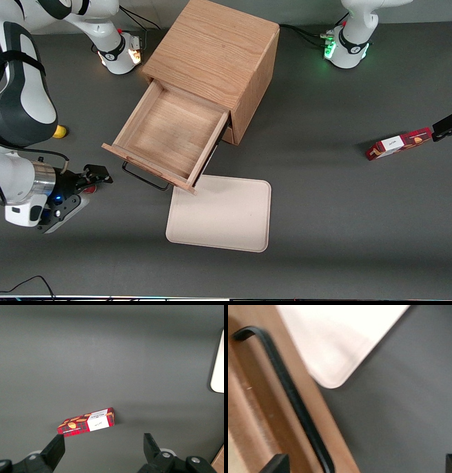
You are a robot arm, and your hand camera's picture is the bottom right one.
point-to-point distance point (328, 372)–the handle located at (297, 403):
11.0 in
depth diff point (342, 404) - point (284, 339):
8.0 in
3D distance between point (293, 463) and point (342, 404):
10.9 in
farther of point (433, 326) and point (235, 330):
point (433, 326)
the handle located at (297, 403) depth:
9.7 in
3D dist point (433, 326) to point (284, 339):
9.9 in
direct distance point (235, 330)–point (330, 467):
6.1 in
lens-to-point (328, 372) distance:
20.5 in
